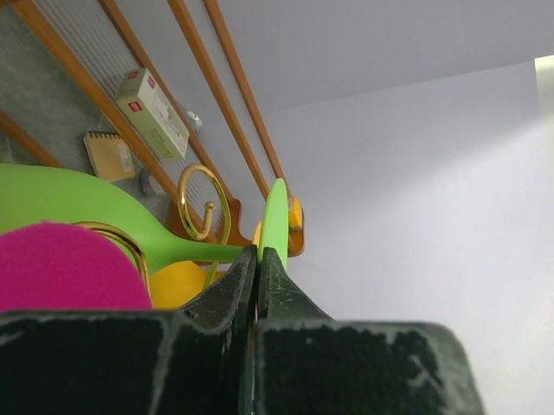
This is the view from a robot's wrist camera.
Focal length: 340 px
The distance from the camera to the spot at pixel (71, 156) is 517 millimetres.
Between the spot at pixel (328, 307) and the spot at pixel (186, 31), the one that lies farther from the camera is the spot at pixel (328, 307).
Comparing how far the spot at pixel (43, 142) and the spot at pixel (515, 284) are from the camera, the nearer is the spot at pixel (43, 142).
